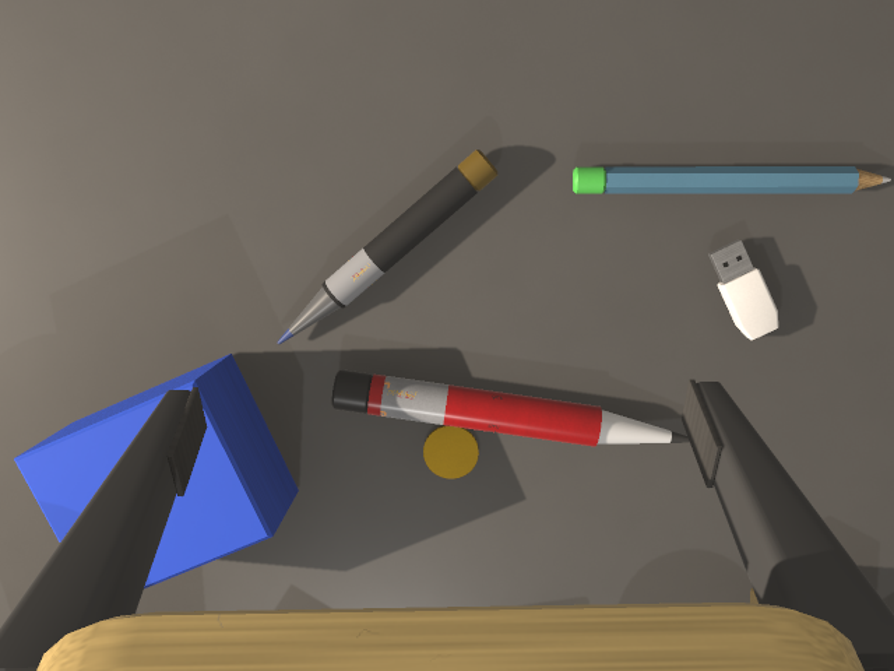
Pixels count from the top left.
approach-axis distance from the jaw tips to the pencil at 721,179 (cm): 14
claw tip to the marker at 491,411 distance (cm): 13
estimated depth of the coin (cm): 33
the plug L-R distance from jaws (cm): right by 11
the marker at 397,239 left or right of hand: left
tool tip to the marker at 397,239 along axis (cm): 13
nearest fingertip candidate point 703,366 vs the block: block
